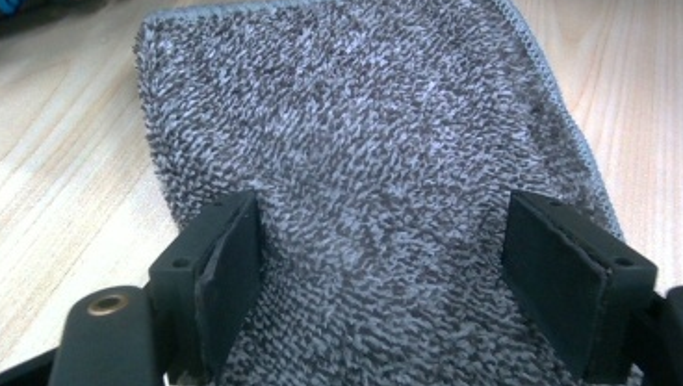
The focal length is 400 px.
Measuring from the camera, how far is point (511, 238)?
9.2 centimetres

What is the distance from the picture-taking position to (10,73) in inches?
5.24

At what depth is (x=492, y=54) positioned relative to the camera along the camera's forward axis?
0.137 m

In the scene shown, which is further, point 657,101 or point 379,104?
point 657,101

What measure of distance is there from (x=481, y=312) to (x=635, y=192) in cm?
8.8

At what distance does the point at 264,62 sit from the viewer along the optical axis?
0.125m

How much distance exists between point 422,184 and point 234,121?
0.175 ft

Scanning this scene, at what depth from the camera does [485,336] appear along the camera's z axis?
0.087 m

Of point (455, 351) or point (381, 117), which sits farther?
point (381, 117)

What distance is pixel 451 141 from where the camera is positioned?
11.4 centimetres

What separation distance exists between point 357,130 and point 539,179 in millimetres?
52

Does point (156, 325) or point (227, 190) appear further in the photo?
point (227, 190)

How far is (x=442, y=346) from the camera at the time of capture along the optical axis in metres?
0.086

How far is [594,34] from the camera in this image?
0.172 metres

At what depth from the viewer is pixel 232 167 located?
10.2 cm

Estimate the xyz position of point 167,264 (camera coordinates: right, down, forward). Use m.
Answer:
(-0.028, 0.012, 0.066)

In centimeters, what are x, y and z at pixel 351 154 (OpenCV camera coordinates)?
(0.3, -1.0, 10.8)

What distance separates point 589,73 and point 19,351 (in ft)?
0.679

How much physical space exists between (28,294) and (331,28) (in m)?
0.117

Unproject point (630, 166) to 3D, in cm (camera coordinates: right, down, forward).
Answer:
(10.2, -1.0, 14.1)

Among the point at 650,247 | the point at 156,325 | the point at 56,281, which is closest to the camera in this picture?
the point at 156,325

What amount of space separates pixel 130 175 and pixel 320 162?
0.193 feet

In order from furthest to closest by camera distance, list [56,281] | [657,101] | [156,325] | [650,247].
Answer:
[657,101] > [650,247] > [56,281] > [156,325]
